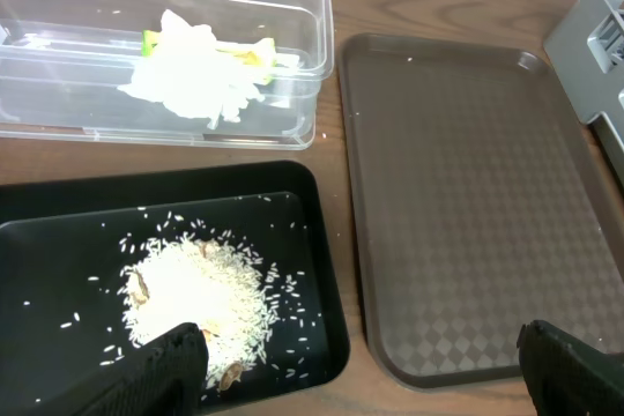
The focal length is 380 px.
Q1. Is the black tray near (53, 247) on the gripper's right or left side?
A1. left

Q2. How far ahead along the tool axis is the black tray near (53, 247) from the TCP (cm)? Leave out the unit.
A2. 18

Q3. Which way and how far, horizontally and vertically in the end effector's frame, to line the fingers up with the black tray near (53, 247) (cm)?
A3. 25 to the left, 9 down

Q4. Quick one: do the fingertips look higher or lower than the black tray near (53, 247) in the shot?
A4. lower

